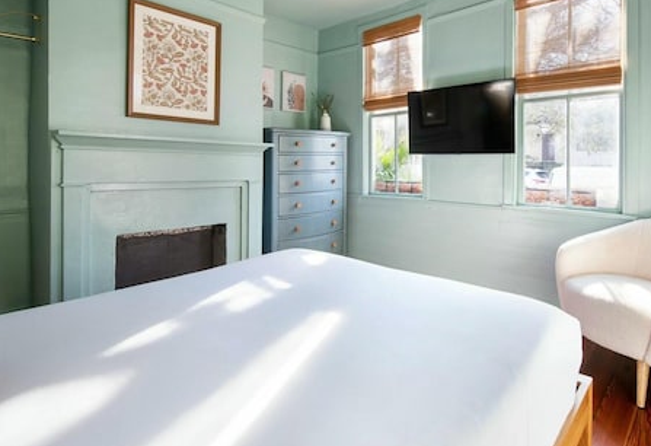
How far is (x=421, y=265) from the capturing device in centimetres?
374

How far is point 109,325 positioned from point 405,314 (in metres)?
0.91

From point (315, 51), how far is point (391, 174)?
5.51ft

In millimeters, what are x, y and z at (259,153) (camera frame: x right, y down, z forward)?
(-530, -594, 3534)

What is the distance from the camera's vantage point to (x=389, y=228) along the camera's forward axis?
3979 mm

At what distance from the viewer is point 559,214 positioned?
9.11 feet

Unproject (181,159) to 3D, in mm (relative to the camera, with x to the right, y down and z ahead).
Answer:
(-1022, -473, 3131)

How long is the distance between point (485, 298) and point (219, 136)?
8.23 feet

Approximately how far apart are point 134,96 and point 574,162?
10.2 feet

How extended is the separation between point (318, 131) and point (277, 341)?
2.93 m

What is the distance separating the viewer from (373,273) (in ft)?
5.99

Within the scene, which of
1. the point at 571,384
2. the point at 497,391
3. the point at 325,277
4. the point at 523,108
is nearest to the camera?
the point at 497,391

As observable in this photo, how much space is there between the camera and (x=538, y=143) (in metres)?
2.92

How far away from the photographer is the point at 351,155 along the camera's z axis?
168 inches

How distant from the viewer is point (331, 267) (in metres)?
1.94

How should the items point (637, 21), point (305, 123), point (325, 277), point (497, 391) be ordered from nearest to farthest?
1. point (497, 391)
2. point (325, 277)
3. point (637, 21)
4. point (305, 123)

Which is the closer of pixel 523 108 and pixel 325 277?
pixel 325 277

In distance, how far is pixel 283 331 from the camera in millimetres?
1252

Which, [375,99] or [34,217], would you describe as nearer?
[34,217]

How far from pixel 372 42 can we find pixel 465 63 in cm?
109

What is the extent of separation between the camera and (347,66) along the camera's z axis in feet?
13.8

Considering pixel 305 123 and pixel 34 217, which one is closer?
pixel 34 217

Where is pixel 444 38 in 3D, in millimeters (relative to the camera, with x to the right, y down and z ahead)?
(1035, -1593, 3327)
